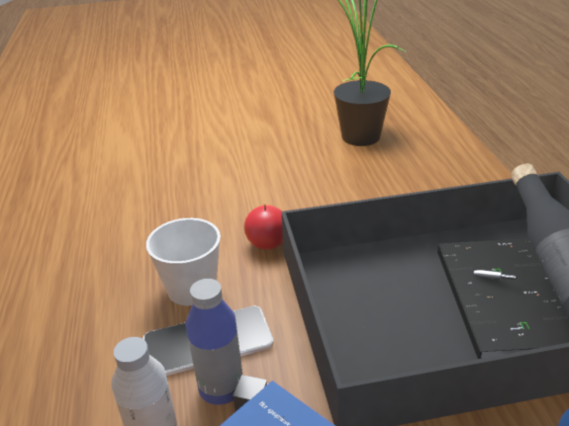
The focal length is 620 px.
Find the distance between the book located at [505, 300] and the camera. (Unit: millimeters) Answer in JSON.
=> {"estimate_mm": 743}
How far would I have to move to get from the cup located at [184, 247] to the book located at [505, 300] in a straight line? (Unit: millimeters) Answer in JSON.
=> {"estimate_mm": 411}
how far is the point at [435, 195] from the bottle located at [213, 343] in real life
(Unit: millimeters) Answer in JSON.
=> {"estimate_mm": 399}
Where along the depth axis is the bottle located at [213, 343], counting from the camera? (Unit: millimeters) Answer in JSON.
=> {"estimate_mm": 608}
farther from camera: the cup located at [184, 247] or the point at [174, 418]? Answer in JSON.
=> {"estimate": "cup located at [184, 247]"}
